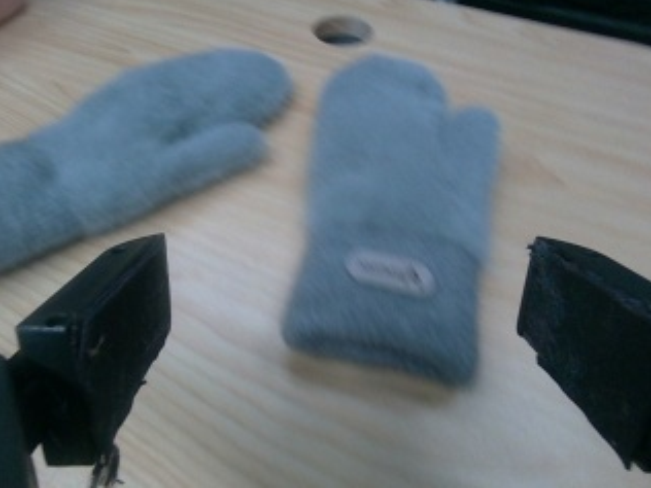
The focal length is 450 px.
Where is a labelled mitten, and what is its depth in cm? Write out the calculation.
Pixel: (400, 200)
Edges: (308, 203), (489, 232)
Span in the image = √((489 - 308)² + (232 - 203)²) = 183 px
Actual span ≈ 9.2 cm
Depth = focal length · actual span / span in the image = 450 · 9.2 / 183 = 22.6 cm
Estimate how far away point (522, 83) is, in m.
0.332
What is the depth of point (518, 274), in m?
0.232
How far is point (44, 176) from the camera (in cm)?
24.4
